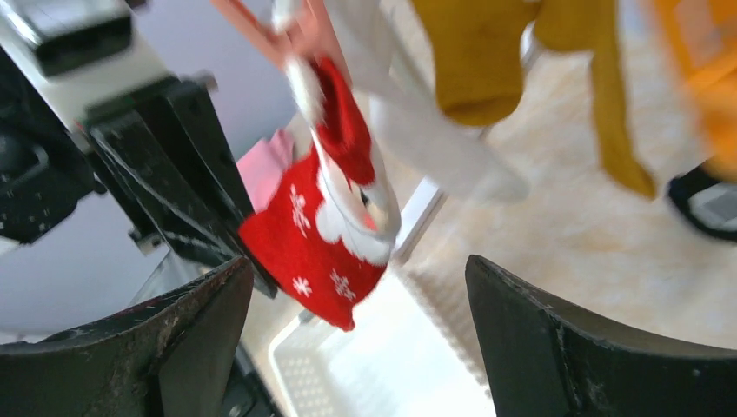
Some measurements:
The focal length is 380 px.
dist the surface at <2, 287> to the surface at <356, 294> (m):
0.807
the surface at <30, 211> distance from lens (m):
0.254
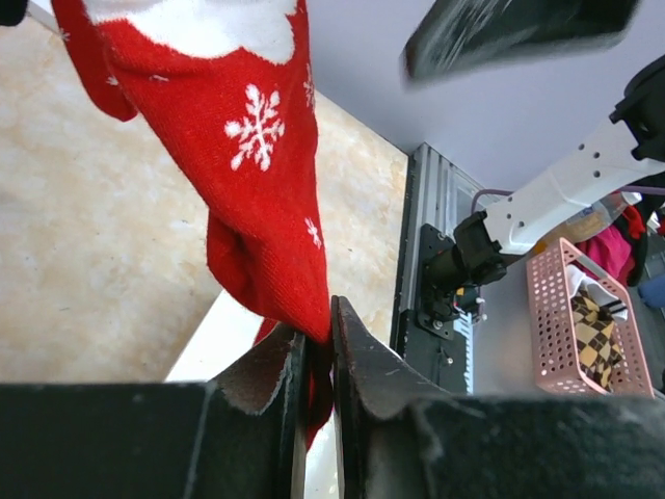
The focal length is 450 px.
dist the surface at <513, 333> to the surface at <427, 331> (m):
0.218
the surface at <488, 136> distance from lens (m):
0.865
